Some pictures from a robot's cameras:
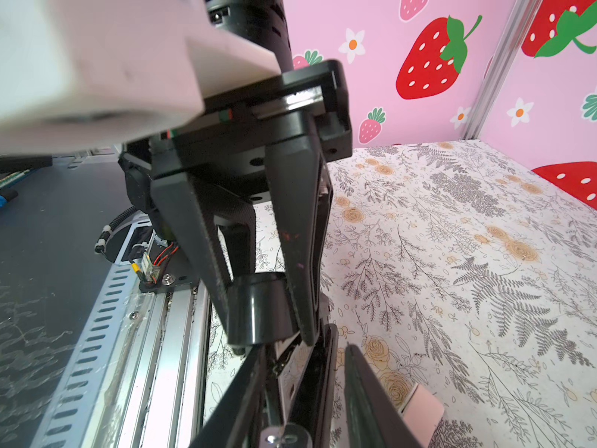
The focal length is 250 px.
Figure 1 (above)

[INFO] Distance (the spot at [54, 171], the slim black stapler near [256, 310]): 0.66 m
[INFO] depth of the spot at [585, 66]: 0.49 m
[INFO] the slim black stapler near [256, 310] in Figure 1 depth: 0.10 m
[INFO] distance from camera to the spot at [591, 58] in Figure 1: 0.48 m
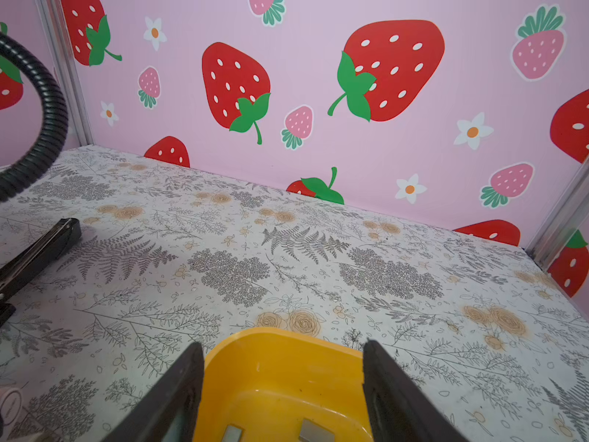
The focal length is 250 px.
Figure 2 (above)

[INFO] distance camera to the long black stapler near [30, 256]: 0.29 m
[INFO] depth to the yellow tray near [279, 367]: 0.22 m
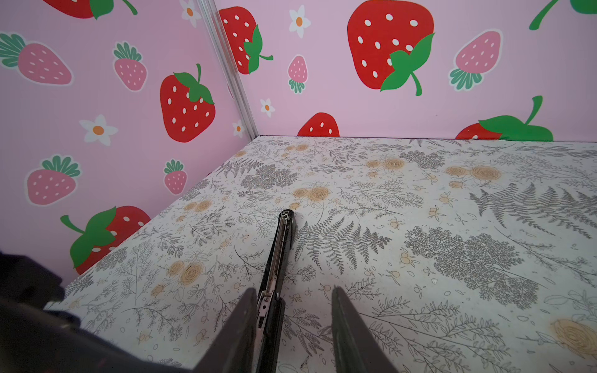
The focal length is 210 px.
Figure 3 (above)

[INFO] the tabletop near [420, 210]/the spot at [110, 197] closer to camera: the tabletop near [420, 210]
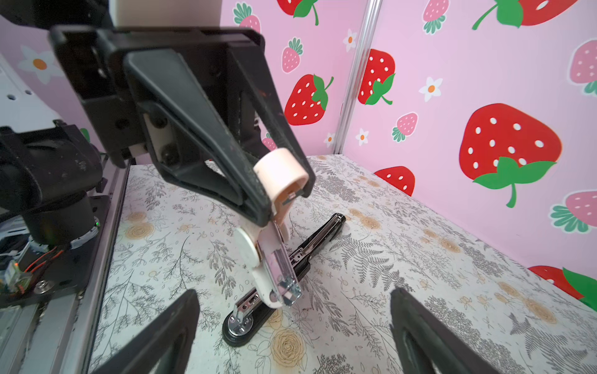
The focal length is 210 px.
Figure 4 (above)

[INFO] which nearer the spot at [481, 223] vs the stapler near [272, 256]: the stapler near [272, 256]
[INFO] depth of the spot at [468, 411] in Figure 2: 0.25 m
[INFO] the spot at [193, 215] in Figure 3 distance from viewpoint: 0.48 m
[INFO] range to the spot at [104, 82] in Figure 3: 0.47 m
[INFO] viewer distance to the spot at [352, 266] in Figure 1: 0.36 m
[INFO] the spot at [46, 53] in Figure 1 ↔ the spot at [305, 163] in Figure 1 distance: 0.07 m
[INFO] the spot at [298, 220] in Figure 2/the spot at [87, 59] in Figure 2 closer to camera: the spot at [298, 220] in Figure 2
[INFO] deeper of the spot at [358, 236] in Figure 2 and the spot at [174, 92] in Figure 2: the spot at [174, 92] in Figure 2
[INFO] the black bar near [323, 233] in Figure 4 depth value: 0.38 m
